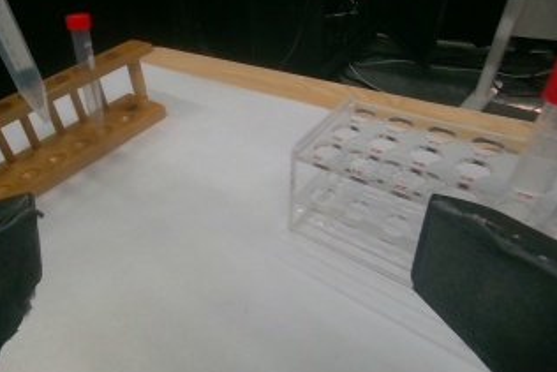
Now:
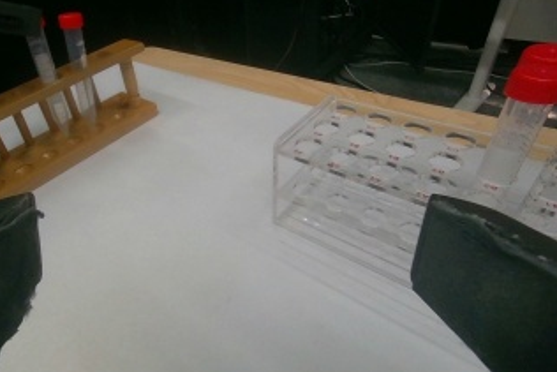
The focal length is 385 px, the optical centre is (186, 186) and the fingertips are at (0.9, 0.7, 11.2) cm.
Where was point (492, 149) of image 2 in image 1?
[527, 156]
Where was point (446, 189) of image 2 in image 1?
[476, 197]
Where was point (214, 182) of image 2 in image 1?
[226, 187]
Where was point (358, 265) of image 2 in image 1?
[379, 274]
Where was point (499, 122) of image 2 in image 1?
[535, 127]
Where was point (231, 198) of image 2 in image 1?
[245, 204]
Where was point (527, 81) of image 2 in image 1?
out of view
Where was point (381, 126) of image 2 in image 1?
[403, 130]
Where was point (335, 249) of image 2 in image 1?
[354, 257]
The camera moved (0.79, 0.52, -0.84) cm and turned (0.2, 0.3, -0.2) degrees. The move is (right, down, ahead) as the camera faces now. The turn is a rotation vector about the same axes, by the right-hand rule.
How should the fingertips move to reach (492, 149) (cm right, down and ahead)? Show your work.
Match in image 1: (527, 156)
Lens distortion: small
Corrected for the turn = (527, 156) rotated by (-0.2, -0.3, 0.2) degrees = (523, 159)
Shift in x = 523 - 492 = 31 px
Pixels from centre = 523 - 186 = 337 px
Depth = (focal length * move right - pixels from centre * move ahead) / shift = (385 * 0.79 - 337 * (-0.84)) / 31 = (304.15 - (-283.08)) / 31 = 587.23 / 31 = 18.9 cm
Right of the camera ≈ 15.2 cm
Down from the camera ≈ -1.8 cm
Offset = (right, down, depth) - fingertips = (15.2, -1.8, 18.9) - (0.9, 0.7, 11.2) = (14.3, -2.5, 7.7) cm
Would closing now pinch that exact spot? no
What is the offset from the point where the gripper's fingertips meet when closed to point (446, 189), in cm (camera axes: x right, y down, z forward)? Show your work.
Match in image 1: (476, 197)
Lens distortion: small
Corrected for the turn = (476, 197) rotated by (-0.2, -0.3, 0.2) degrees = (473, 199)
Shift in x = 473 - 446 = 27 px
Pixels from centre = 473 - 186 = 287 px
Depth = (focal length * move right - pixels from centre * move ahead) / shift = (385 * 0.79 - 287 * (-0.84)) / 27 = (304.15 - (-241.08)) / 27 = 545.23 / 27 = 20.2 cm
Right of the camera ≈ 13.8 cm
Down from the camera ≈ 0.2 cm
Offset = (right, down, depth) - fingertips = (13.8, 0.2, 20.2) - (0.9, 0.7, 11.2) = (12.9, -0.5, 9.0) cm
Would closing now pinch that exact spot? no
